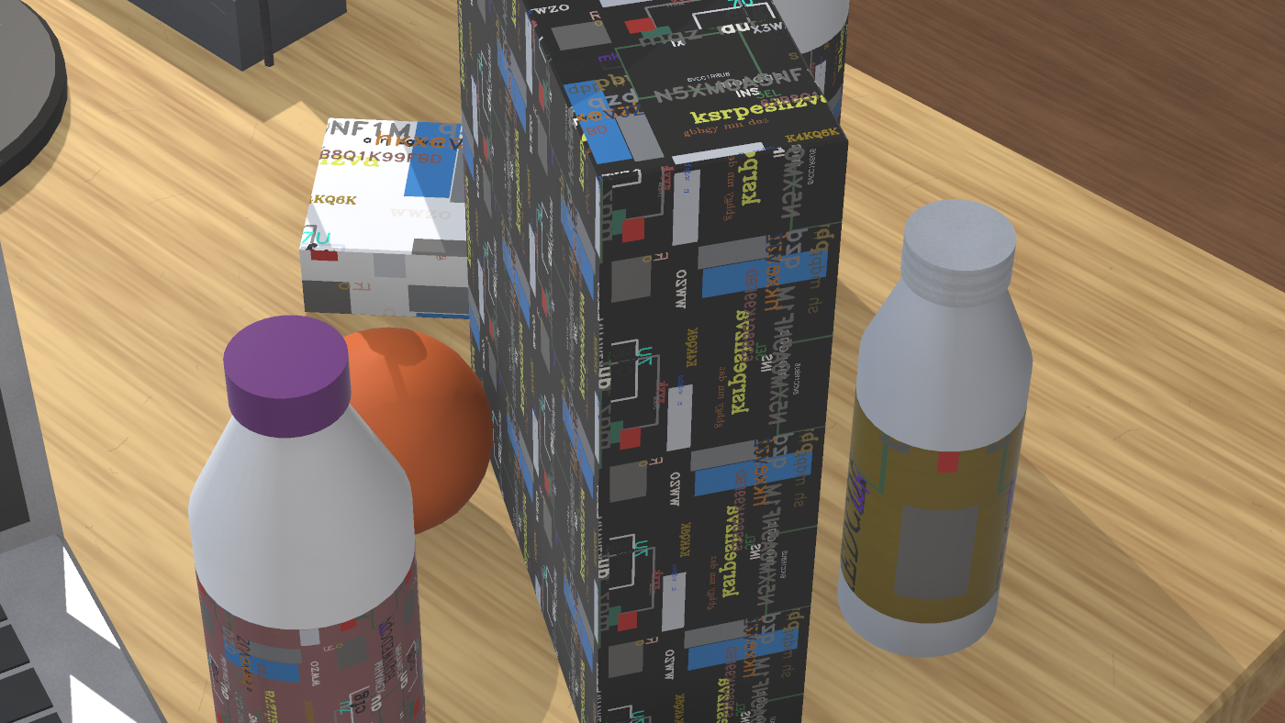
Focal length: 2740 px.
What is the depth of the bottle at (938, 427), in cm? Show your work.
Actual span ≈ 4.7 cm
Endpoints: (853, 419), (1022, 436)
Span in the image = sqrt((1022 - 853)^2 + (436 - 419)^2) = 170 px
Distance = focal length * actual span / span in the image = 2740 * 4.7 / 170 = 75.8 cm
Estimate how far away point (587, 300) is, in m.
0.671
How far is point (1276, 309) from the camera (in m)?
0.931
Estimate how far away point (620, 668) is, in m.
0.749
